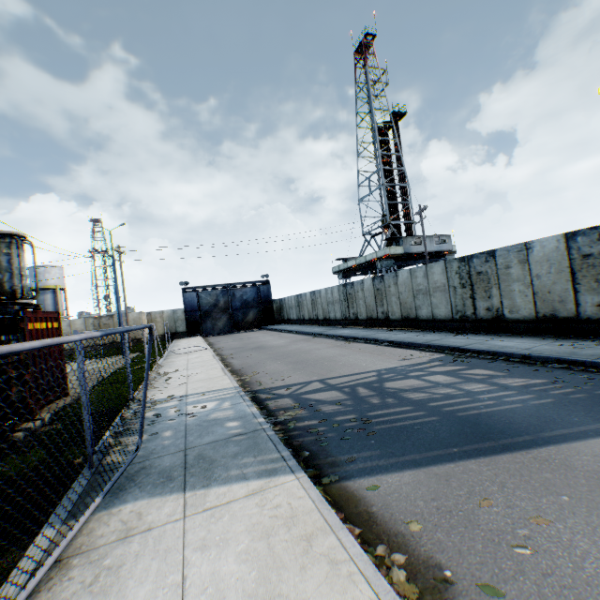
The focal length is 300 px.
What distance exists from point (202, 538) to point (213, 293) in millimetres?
36378

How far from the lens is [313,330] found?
80.1 ft

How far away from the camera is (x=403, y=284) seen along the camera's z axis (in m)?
17.3

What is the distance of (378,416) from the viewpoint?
5.90m

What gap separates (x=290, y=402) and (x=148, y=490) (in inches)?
154

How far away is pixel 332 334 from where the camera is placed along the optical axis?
19891mm

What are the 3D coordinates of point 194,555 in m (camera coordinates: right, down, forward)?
(-0.97, 2.35, 2.76)

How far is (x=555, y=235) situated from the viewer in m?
10.1

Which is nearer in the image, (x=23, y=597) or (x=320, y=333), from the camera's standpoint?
(x=23, y=597)

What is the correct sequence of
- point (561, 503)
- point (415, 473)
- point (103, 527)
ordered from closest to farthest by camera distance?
1. point (561, 503)
2. point (103, 527)
3. point (415, 473)

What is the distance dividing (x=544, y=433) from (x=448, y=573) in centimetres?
315

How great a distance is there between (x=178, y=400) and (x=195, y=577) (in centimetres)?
586

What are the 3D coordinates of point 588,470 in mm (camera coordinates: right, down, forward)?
(3414, 2015, 3553)

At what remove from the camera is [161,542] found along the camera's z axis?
2.98m

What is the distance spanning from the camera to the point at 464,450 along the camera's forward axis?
431cm

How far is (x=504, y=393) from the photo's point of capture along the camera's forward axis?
6281 mm

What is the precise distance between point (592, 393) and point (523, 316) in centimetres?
637

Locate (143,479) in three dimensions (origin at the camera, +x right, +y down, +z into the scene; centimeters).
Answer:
(-221, 254, 424)

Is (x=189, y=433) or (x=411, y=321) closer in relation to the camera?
(x=189, y=433)

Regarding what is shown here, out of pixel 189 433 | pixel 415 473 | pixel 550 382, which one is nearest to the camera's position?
pixel 415 473

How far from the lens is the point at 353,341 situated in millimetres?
16547

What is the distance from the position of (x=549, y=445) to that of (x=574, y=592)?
2.41m

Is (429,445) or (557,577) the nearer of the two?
(557,577)
